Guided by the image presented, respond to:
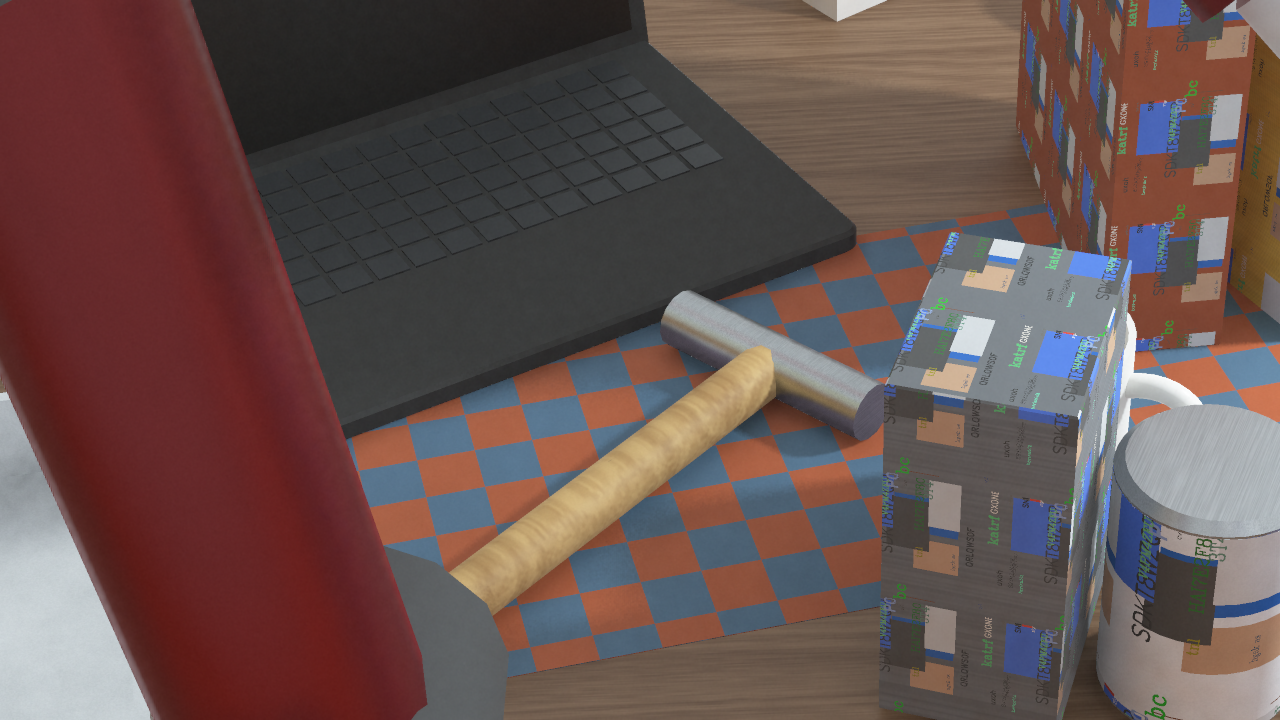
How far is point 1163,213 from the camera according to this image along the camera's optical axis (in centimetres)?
113.7

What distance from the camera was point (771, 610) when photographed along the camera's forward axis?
1.061 meters

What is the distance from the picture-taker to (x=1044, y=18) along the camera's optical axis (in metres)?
1.240

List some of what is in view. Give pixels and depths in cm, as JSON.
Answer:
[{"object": "laptop", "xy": [493, 185], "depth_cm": 128.8}]

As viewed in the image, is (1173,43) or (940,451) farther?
(1173,43)

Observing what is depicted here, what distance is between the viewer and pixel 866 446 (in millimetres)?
1139

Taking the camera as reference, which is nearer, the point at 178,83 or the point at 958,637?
the point at 178,83

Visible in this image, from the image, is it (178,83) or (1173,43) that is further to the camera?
(1173,43)

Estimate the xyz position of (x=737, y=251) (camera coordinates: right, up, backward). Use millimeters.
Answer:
(46, 51, -1237)

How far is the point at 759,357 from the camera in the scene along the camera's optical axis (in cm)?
115.1

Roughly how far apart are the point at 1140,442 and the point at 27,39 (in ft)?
1.699

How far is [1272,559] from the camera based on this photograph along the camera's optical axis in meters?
0.937

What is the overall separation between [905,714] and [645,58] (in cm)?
48.0

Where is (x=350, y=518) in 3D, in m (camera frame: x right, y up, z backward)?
(-0.075, -0.041, -0.681)

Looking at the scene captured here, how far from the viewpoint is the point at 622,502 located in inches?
43.04

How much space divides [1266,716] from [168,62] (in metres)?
0.564

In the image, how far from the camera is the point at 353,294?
1223mm

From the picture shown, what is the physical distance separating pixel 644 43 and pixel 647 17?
0.163ft
